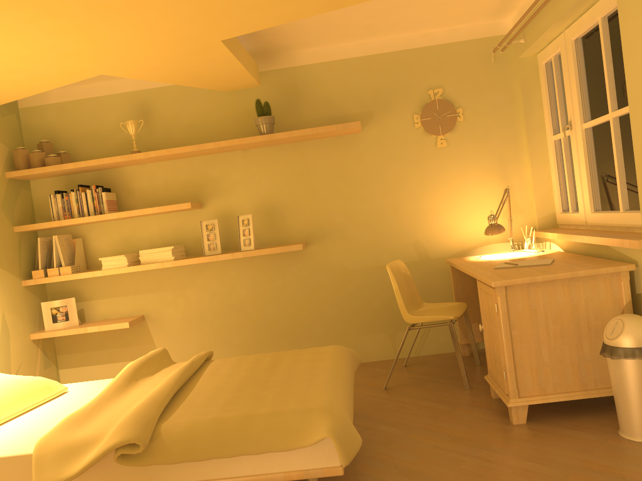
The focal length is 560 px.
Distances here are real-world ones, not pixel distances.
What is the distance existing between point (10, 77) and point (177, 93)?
51.6 inches

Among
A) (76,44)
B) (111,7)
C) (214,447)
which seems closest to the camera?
(214,447)

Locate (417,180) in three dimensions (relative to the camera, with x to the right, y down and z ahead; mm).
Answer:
(722, -449, 4172)

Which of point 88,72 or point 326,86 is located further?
point 326,86

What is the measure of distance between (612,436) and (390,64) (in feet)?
9.38

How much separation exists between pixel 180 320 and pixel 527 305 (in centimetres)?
266

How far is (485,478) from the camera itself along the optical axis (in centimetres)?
225

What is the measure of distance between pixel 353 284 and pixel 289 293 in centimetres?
49

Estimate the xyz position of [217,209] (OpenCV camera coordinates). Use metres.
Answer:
(-0.79, -0.24, 4.27)

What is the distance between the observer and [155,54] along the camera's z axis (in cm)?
307

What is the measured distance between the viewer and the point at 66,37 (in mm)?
2653

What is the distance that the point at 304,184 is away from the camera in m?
4.22

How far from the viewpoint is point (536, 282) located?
272 centimetres

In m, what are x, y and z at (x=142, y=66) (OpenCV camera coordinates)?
(-1.04, -1.02, 3.23)

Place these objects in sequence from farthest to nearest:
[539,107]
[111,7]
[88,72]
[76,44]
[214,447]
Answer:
[539,107]
[88,72]
[76,44]
[111,7]
[214,447]

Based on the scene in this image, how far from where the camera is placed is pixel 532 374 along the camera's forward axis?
2.74 metres

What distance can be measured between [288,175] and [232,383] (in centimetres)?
201

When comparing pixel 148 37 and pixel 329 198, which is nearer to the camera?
pixel 148 37

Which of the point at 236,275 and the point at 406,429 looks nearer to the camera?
the point at 406,429

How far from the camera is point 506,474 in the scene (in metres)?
2.26

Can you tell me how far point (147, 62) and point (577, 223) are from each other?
9.44 feet

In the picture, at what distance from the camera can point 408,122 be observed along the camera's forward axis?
4.15 meters

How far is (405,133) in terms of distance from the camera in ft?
13.7
